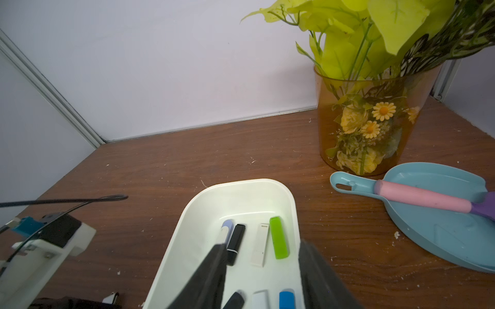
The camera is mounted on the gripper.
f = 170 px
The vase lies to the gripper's right.
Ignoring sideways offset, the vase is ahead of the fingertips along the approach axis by 0.183 m.
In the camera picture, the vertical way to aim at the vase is up.
